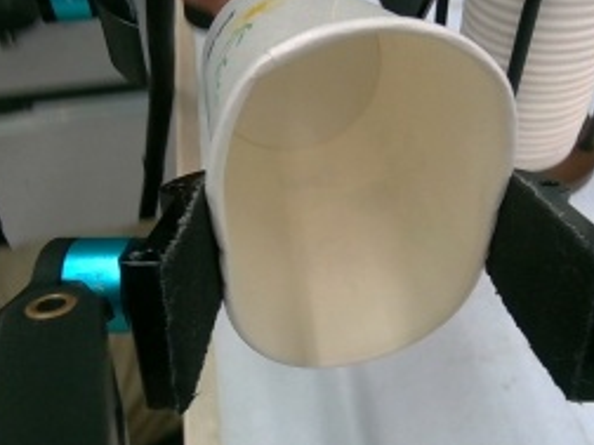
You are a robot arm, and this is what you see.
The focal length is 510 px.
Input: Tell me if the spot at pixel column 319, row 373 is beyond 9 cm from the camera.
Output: yes
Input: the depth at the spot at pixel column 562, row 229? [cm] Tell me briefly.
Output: Its depth is about 8.6 cm.
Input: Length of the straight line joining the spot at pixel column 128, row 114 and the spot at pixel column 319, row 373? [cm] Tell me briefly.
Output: Roughly 141.1 cm.
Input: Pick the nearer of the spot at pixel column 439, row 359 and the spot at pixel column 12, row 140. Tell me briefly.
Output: I'd say the spot at pixel column 439, row 359.
